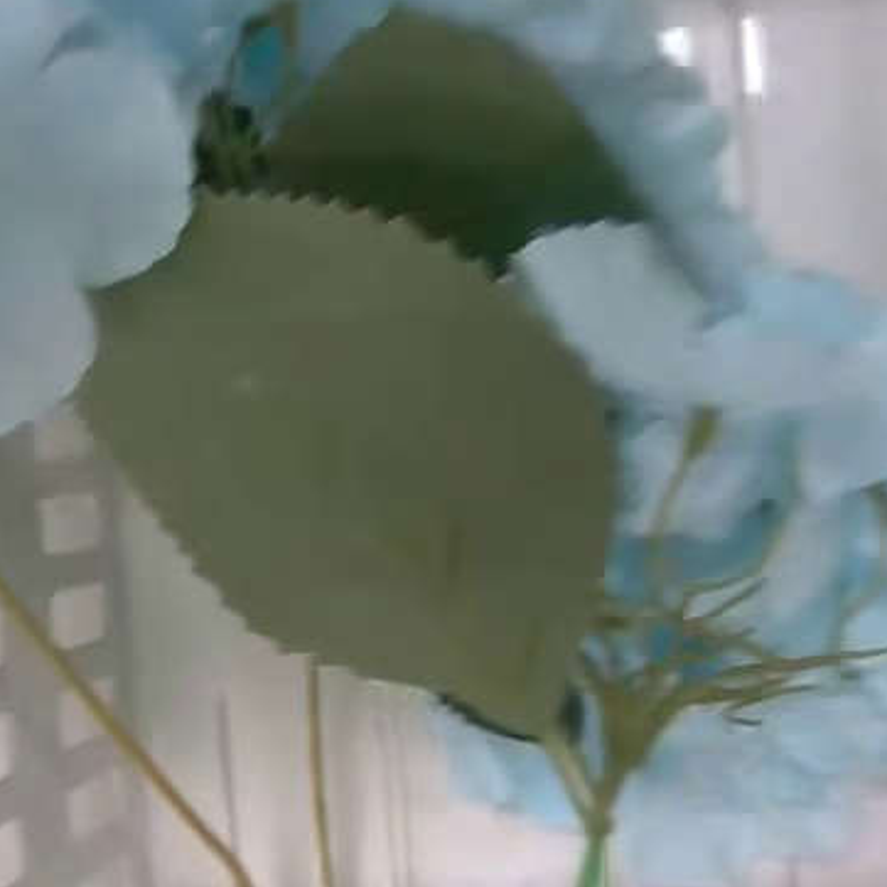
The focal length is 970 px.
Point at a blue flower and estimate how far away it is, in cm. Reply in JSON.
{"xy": [133, 195], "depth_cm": 13.1}
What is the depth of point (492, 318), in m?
0.148
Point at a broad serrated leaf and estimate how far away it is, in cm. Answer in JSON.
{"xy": [369, 445], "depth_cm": 15.5}
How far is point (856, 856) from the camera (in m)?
0.265
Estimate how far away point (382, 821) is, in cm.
27.4
